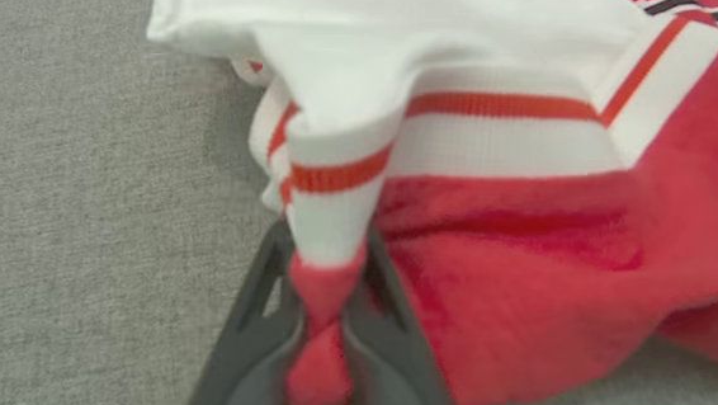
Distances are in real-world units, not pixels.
How far is it from point (104, 269) over to point (4, 391)?

3.8 cm

How far back from the lens is point (193, 259)?

16.0 cm

From the camera's point of view, is point (163, 161) or point (197, 337) farther away?

point (163, 161)

